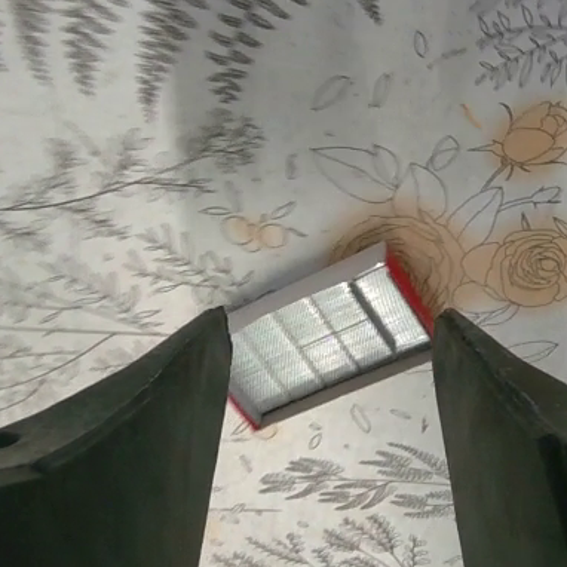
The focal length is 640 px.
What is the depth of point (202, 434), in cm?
11.9
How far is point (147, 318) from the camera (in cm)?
20.8
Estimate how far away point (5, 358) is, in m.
0.222
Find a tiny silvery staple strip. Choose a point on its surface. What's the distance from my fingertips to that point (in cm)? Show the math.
Where the fingertips would meet: pixel (329, 321), depth: about 14.9 cm
Tiny silvery staple strip: pixel (328, 334), depth: about 19.7 cm
Ahead = object depth - fingertip depth = 19.7 - 14.9 = 4.8 cm
Right of the fingertips: about 0.0 cm
Down from the fingertips: about 1.0 cm
Distance = sqrt(ahead^2 + right^2 + down^2) = sqrt(4.8^2 + 0.0^2 + 1.0^2) = 4.9 cm
